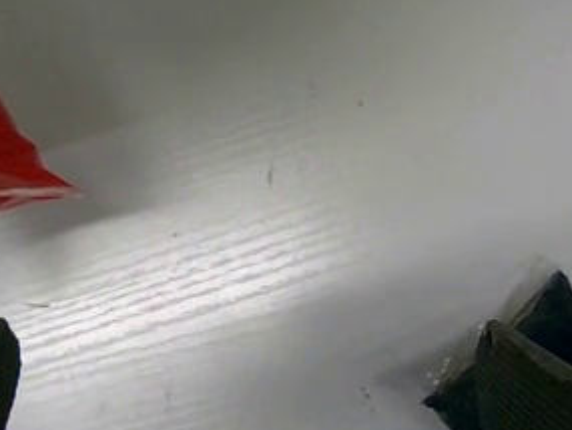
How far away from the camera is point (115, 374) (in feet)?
1.099

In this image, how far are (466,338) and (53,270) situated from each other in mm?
180

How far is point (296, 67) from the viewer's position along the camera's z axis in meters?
0.348

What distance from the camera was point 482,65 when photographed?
34.7 centimetres

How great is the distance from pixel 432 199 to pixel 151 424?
154mm

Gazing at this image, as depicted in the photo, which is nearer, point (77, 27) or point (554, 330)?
point (554, 330)

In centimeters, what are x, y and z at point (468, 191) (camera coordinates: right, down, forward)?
(7.8, -1.0, 34.1)

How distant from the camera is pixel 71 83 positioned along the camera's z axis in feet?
1.145

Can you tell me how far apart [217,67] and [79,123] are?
66mm

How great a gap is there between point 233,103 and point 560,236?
0.152m

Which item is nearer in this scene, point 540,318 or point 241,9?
point 540,318

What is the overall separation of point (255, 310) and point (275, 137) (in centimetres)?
7.5

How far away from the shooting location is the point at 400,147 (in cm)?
34.4

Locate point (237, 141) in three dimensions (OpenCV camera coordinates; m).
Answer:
(-0.021, -0.032, 0.345)

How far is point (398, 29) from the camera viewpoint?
13.76 inches

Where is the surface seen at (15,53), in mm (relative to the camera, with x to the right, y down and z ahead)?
(-121, -72, 350)

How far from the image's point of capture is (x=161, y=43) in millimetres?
350

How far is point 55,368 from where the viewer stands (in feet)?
1.102

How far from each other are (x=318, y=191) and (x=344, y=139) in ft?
0.084

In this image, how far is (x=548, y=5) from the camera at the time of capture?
349 millimetres
